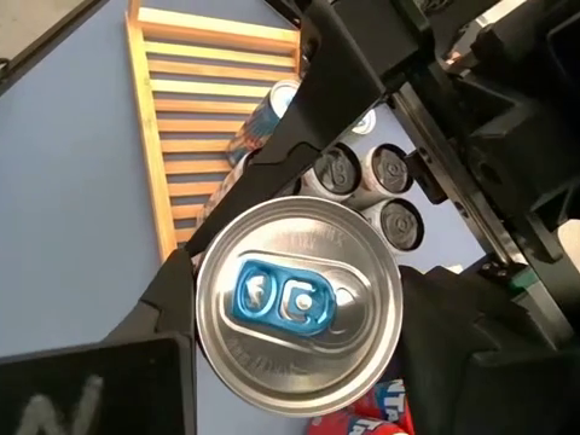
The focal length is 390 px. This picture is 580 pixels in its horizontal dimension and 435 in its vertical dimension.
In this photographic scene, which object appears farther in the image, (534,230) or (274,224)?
(534,230)

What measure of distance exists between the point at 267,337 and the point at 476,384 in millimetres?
38

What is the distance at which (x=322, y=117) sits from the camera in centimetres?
11.6

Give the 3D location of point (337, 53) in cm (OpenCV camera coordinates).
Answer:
(1.3, -4.6, 10.9)

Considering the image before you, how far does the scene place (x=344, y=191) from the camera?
1.196 feet

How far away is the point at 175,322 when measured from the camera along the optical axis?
0.062m

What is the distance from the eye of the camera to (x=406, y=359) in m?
0.086

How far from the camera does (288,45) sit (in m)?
0.564

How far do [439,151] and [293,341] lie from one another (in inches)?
3.58

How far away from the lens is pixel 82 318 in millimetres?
363

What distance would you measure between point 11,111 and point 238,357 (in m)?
0.439

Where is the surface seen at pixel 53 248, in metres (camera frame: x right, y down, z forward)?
(-0.230, 0.030, 0.369)

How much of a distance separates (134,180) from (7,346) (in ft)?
0.645

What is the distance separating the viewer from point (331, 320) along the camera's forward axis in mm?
80

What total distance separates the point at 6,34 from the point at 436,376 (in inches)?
62.58

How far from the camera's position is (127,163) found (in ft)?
1.405

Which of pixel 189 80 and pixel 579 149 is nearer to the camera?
pixel 579 149

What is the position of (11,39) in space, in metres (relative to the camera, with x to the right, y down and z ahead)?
(-0.892, -0.570, 1.207)

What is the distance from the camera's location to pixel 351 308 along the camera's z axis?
0.082m

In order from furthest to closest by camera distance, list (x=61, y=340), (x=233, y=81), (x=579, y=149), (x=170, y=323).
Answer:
1. (x=233, y=81)
2. (x=61, y=340)
3. (x=579, y=149)
4. (x=170, y=323)

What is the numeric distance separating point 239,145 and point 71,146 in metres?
0.180

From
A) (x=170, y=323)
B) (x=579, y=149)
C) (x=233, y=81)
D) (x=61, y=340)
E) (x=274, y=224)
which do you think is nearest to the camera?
(x=170, y=323)

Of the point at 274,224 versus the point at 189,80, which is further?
the point at 189,80
